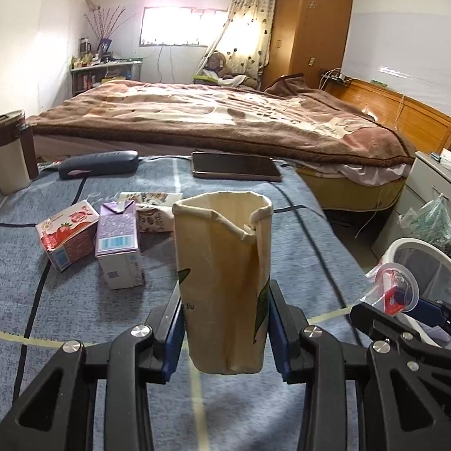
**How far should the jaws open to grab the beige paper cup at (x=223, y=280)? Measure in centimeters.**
3.7 centimeters

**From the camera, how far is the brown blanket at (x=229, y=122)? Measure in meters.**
Around 0.901 meters.

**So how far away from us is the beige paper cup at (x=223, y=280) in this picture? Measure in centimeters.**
It's roughly 9.4 centimeters from the lens.

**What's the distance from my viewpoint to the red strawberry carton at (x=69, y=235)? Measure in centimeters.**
19.9 centimeters.

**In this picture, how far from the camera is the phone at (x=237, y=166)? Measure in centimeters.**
Roughly 40.6 centimeters from the viewpoint.

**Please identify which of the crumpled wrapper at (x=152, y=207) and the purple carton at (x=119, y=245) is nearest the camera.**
Looks like the purple carton.

